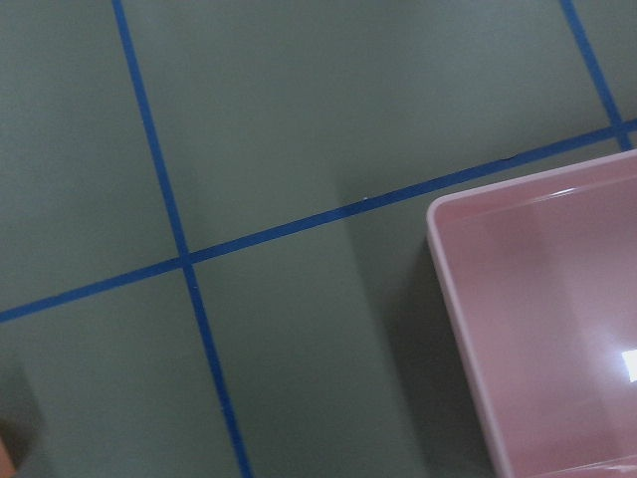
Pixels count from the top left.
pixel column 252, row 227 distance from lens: 16.9 inches
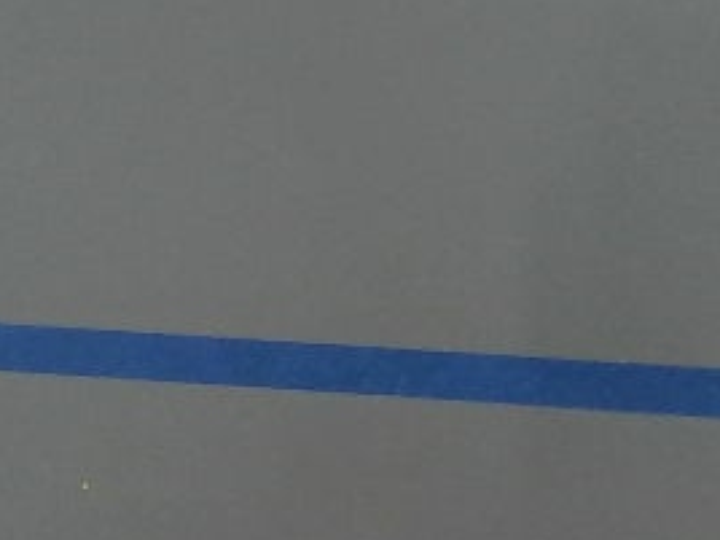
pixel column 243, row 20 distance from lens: 10.6 inches
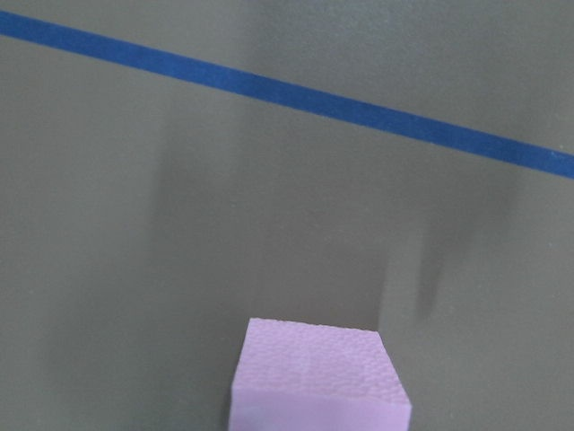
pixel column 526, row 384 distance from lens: 7.9 inches
